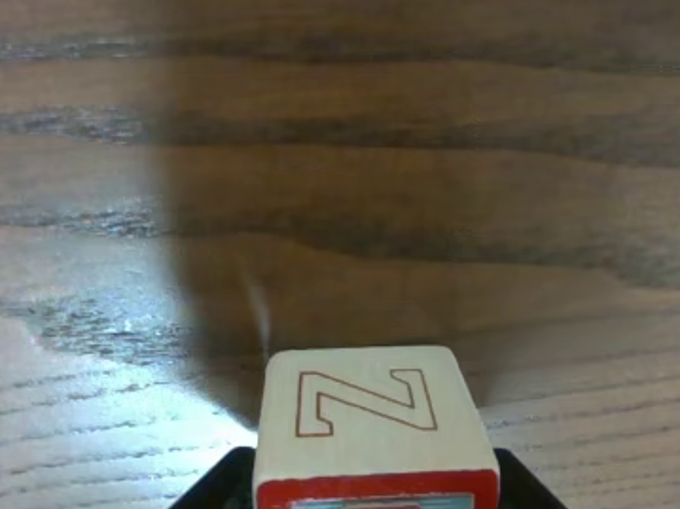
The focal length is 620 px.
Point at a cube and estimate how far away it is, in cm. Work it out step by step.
Location: (374, 460)
Endpoints: (254, 474), (497, 474)
Apparent span = 497 - 254 = 243 px
Physical span ~ 2.9 cm
Depth = focal length * physical span / apparent span = 620 * 2.9 / 243 = 7.4 cm
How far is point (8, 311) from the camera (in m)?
0.093
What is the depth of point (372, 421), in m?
0.082
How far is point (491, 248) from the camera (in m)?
0.096
